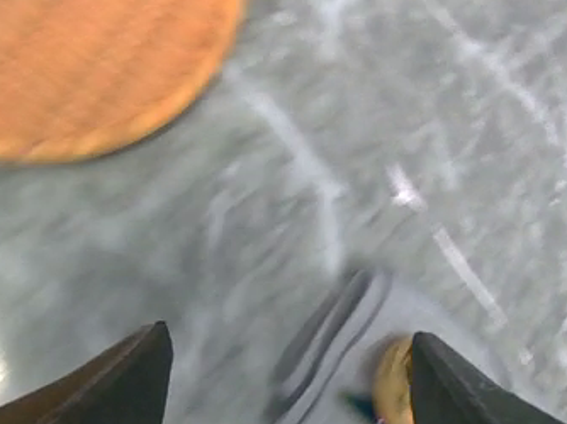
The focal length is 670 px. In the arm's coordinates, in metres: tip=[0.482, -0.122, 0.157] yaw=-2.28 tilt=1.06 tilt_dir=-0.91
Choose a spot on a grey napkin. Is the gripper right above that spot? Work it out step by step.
Grey napkin: pixel (326, 365)
Going straight down, the gripper lands at: (192, 354)
Error right in the picture ≈ 0.060 m
Error up in the picture ≈ -0.004 m
Picture right, in the arm's axes = (cos(yaw), sin(yaw)) = (cos(-2.28), sin(-2.28)) = (-0.651, -0.759)
Picture up, in the arm's axes = (-sin(yaw), cos(yaw)) = (0.759, -0.651)
Move = error right × picture right + error up × picture up = 0.060 × (-0.651, -0.759) + (-0.004) × (0.759, -0.651) = (-0.042, -0.043) m
Target = tip + move = (0.482, -0.122) + (-0.042, -0.043) = (0.440, -0.165) m
Length of the move = √((-0.042)² + (-0.043)²) = 0.060 m
Lined up (within 0.02 m)? 0.060 ≥ 0.02, so no
